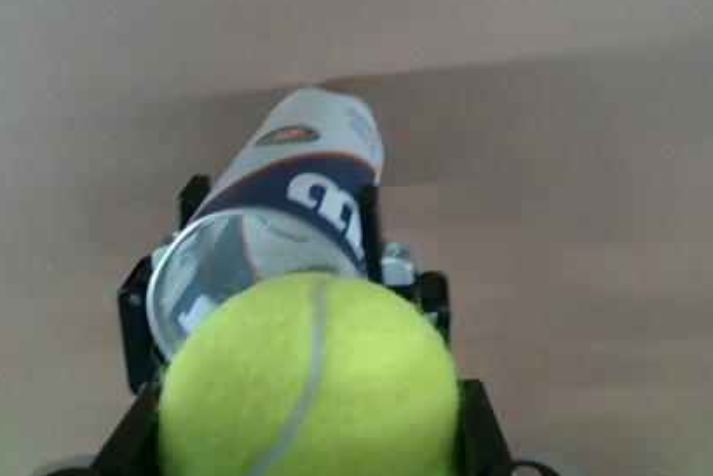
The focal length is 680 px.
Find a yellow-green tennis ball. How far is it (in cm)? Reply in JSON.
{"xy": [309, 401], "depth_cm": 12.5}
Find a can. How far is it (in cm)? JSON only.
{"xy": [278, 215], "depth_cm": 22.8}
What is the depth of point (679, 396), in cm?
48.6
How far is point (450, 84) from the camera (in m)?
0.407
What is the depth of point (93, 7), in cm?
42.0
